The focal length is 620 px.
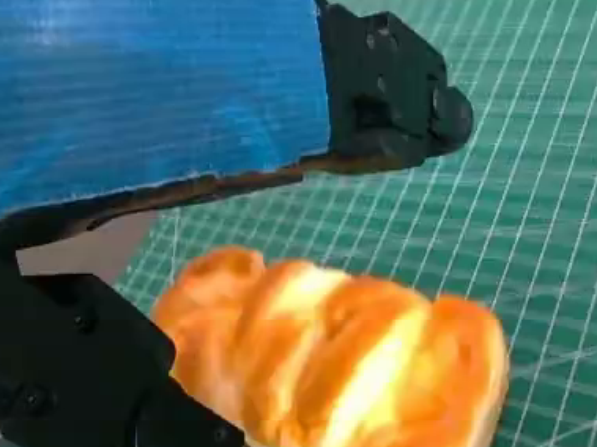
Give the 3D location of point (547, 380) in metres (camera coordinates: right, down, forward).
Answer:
(0.071, 0.045, 0.170)

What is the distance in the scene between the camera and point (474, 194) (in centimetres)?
21.8

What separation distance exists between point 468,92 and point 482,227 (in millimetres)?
65

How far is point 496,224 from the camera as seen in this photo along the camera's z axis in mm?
207

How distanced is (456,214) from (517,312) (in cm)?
4.5

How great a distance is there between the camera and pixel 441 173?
0.752 feet

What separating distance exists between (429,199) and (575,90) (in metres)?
0.066

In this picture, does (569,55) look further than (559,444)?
Yes

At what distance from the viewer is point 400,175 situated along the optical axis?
9.35 inches

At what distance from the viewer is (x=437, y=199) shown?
0.224 m

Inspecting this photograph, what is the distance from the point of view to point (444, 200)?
0.222 meters

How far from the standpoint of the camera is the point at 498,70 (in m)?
0.246

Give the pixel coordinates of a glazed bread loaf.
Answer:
[342, 372]

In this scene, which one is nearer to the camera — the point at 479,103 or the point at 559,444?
the point at 559,444

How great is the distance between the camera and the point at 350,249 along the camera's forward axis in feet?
0.749

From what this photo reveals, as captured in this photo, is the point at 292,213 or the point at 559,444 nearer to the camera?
the point at 559,444

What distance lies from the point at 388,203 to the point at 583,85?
0.082 m

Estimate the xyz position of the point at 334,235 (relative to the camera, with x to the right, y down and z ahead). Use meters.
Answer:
(0.014, 0.005, 0.236)
